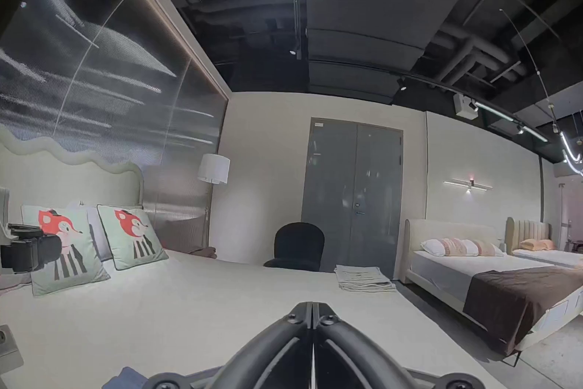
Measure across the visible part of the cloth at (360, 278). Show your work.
True size ≈ 29.0 cm
Opposite edges: (337, 277), (389, 280)
Size in the image = √((389 − 337)² + (280 − 277)²) = 52 px
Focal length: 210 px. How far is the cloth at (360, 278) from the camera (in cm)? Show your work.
Depth = focal length × true size ÷ size in the image = 210 × 29.0 ÷ 52 = 117.1 cm
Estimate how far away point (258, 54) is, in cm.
288.0
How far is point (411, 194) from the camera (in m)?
2.954
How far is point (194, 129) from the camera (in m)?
2.172
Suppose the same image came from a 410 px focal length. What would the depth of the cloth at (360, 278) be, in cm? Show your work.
Depth = focal length × true size ÷ size in the image = 410 × 29.0 ÷ 52 = 228.7 cm
